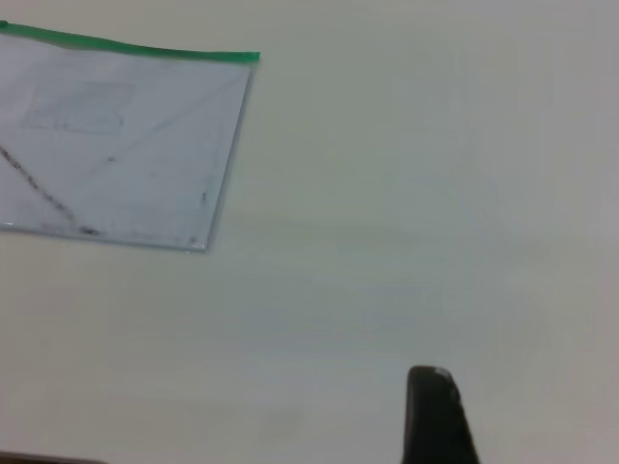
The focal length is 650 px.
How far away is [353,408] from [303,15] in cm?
41.6

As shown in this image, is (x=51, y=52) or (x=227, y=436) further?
(x=51, y=52)

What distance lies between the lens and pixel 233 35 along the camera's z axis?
2.191ft

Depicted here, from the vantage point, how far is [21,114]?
23.88 inches

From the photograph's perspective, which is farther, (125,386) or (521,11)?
(521,11)

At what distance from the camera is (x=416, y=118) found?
0.610m

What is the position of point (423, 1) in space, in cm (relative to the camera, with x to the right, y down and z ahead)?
(12.1, -24.5, 69.6)

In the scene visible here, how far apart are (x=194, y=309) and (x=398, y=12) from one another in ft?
1.267

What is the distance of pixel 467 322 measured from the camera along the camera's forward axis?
504 mm

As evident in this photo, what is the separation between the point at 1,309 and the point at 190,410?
178mm

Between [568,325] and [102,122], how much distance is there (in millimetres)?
437

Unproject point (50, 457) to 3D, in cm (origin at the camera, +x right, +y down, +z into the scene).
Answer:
(-18.0, 15.7, 45.6)

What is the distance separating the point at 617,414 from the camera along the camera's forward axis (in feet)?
1.522

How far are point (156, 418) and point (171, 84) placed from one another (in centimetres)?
31.9

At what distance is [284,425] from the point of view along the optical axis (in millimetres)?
466

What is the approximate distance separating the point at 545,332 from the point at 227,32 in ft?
1.385

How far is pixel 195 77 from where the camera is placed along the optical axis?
0.631m

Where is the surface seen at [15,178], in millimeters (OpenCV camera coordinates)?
(-255, -46, 568)

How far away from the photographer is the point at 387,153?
1.931ft

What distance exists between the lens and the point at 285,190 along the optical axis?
57.0 centimetres
